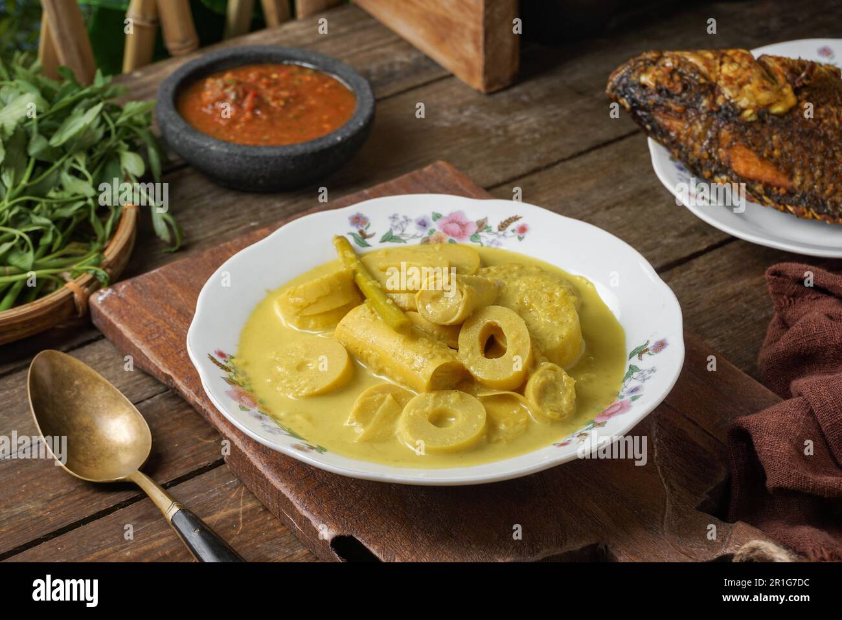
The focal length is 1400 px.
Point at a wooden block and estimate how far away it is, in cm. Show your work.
Pixel: (465, 511)
Edges: (96, 324), (763, 536)
Apparent size = sqrt((763 - 96)**2 + (536 - 324)**2) = 700 px
Physical size ~ 30.3 cm
Depth = focal length * physical size / apparent size = 1400 * 30.3 / 700 = 60.6 cm
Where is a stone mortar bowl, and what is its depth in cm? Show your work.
Pixel: (263, 157)
Edges: (159, 123), (370, 128)
Apparent size = sqrt((370 - 159)**2 + (128 - 123)**2) = 211 px
Physical size ~ 12.4 cm
Depth = focal length * physical size / apparent size = 1400 * 12.4 / 211 = 82.3 cm
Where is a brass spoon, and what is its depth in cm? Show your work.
Pixel: (108, 441)
Edges: (32, 360), (222, 561)
Apparent size = sqrt((222 - 32)**2 + (561 - 360)**2) = 277 px
Physical size ~ 12.7 cm
Depth = focal length * physical size / apparent size = 1400 * 12.7 / 277 = 64.2 cm
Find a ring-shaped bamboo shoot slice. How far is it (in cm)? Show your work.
Pixel: (442, 421)
Edges: (398, 426), (485, 417)
Apparent size = sqrt((485 - 398)**2 + (426 - 417)**2) = 87 px
Physical size ~ 3.7 cm
Depth = focal length * physical size / apparent size = 1400 * 3.7 / 87 = 59.5 cm
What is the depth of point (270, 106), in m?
0.86
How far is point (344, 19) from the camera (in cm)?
105.6
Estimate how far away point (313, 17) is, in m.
1.06
